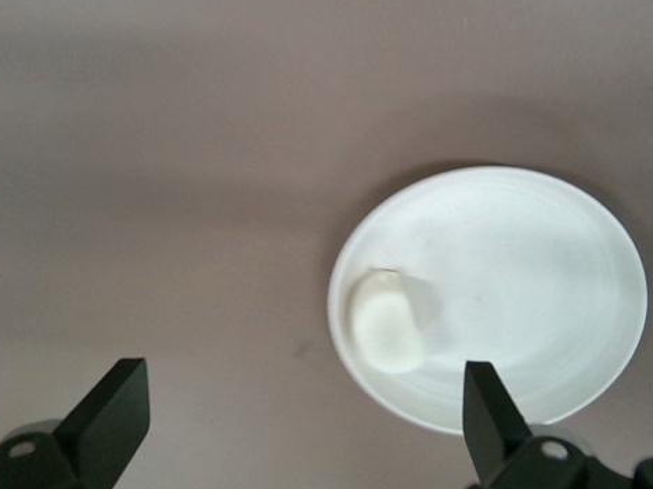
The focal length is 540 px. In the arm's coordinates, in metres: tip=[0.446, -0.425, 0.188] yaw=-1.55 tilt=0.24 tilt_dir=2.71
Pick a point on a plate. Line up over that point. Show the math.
Plate: pixel (523, 276)
Spot straight below the gripper: (354, 194)
Error right in the picture ≈ 0.111 m
Error up in the picture ≈ -0.056 m
Picture right, in the arm's axes = (cos(yaw), sin(yaw)) = (cos(-1.55), sin(-1.55)) = (0.021, -1.000)
Picture up, in the arm's axes = (-sin(yaw), cos(yaw)) = (1.000, 0.021)
Move = error right × picture right + error up × picture up = 0.111 × (0.021, -1.000) + (-0.056) × (1.000, 0.021) = (-0.054, -0.112) m
New position = tip + move = (0.446, -0.425) + (-0.054, -0.112) = (0.392, -0.537) m
Distance to move = √((-0.054)² + (-0.112)²) = 0.124 m
Lined up already (within 0.02 m)? 0.124 ≥ 0.02, so no
